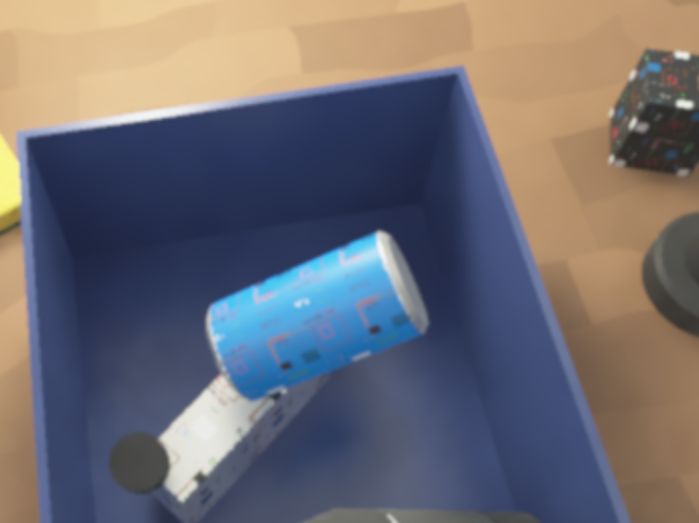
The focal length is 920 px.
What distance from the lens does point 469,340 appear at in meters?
0.700

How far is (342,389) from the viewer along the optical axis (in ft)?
2.263

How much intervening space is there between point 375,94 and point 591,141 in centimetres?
27.1

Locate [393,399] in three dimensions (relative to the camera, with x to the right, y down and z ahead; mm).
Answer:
(32, 102, 690)

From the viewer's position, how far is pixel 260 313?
0.542m

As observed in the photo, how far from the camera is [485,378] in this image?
2.218 feet

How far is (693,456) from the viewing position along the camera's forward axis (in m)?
0.693

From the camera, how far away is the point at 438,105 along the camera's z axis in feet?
2.138

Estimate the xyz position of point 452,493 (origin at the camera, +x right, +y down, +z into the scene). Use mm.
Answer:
(71, 163, 661)

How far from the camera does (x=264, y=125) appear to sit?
2.049 feet

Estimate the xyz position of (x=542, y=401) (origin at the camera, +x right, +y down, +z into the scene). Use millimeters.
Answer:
(115, 84, 572)

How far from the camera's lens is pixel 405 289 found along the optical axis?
1.735ft

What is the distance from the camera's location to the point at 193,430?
0.581 metres
